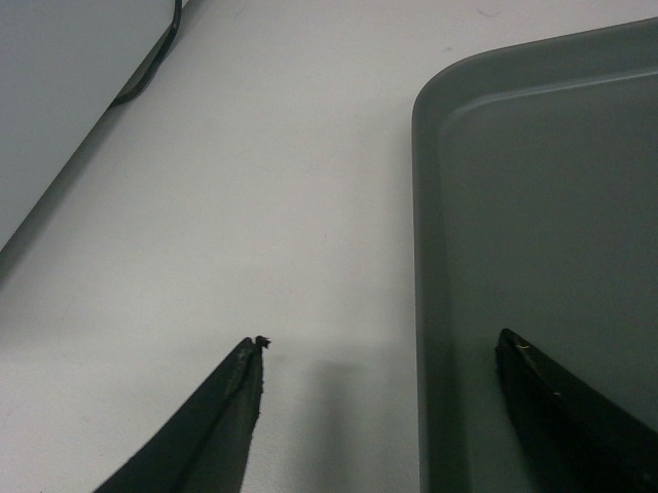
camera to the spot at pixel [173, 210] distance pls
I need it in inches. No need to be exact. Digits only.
8

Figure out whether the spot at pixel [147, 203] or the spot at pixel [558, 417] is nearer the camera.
spot at pixel [558, 417]

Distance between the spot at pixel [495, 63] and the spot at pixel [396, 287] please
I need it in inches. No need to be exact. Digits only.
4

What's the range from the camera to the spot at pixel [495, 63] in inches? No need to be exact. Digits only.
7

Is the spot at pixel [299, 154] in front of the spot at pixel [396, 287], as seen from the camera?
no

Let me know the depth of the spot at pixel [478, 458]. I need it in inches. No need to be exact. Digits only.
4

